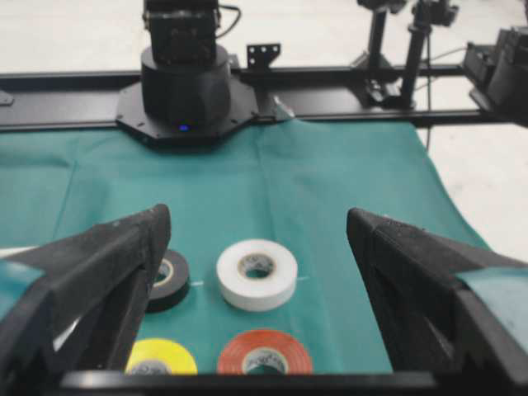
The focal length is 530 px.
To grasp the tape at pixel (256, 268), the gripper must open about 7.5 cm.
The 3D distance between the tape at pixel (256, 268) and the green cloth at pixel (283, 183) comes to 15.8 cm.
